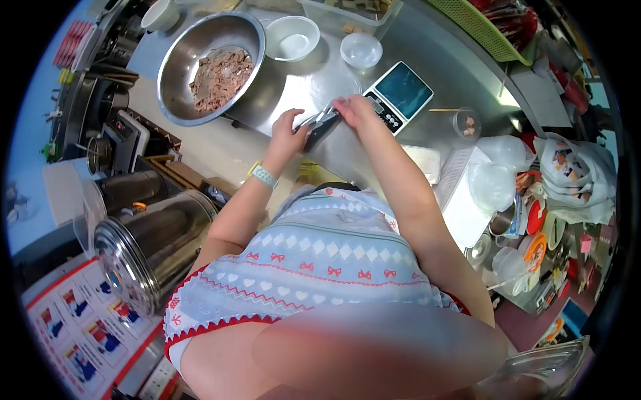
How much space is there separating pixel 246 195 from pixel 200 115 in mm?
372

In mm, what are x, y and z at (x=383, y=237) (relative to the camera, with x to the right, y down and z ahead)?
(94, 52, 286)

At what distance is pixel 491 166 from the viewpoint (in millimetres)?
393

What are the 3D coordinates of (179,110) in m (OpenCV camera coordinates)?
(-0.444, -0.292, 0.493)

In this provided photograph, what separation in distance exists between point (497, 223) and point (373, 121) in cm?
60.4

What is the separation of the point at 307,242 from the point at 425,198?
227mm

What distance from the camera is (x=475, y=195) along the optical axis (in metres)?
0.438

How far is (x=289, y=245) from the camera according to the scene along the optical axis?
26.8 centimetres

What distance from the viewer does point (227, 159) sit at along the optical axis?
5.031 feet

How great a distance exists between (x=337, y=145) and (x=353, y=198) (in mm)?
181

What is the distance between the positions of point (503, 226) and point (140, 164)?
1.988m

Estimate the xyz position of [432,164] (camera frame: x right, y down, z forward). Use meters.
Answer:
(0.340, -0.111, 0.543)

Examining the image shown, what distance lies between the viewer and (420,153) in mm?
537

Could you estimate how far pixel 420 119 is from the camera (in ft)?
1.744

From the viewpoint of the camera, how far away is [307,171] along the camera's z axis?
132.0 cm

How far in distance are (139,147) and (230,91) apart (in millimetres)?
1112

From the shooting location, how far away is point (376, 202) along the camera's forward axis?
1.612 ft

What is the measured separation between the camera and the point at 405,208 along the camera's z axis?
1.125 ft
